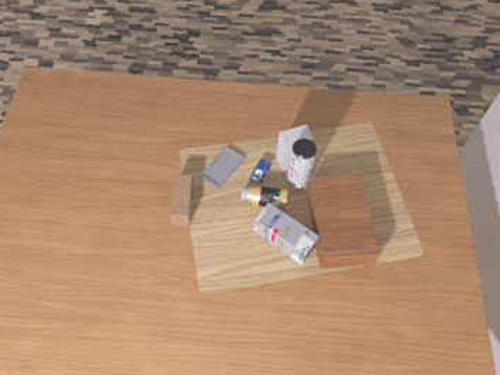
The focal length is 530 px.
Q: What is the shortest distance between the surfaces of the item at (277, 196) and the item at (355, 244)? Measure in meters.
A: 0.048m
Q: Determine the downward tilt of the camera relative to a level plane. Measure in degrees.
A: 61°
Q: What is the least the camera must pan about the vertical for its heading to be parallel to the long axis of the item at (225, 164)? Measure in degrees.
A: 34°
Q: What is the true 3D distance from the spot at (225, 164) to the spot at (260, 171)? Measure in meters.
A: 0.090m
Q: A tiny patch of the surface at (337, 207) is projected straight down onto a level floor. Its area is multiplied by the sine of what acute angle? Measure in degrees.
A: 90°
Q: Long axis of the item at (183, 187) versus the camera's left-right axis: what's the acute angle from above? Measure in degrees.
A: 89°
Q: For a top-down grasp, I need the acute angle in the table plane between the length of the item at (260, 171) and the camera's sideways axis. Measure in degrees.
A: 64°
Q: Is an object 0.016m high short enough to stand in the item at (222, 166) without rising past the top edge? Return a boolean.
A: False
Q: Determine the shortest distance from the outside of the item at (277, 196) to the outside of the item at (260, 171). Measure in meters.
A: 0.021m
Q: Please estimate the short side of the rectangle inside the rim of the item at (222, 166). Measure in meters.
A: 0.049m
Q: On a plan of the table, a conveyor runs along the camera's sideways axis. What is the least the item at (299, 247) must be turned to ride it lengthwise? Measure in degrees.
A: 37°
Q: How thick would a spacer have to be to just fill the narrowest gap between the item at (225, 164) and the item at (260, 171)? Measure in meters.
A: 0.036m
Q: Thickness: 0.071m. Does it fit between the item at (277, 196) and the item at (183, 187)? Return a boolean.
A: True
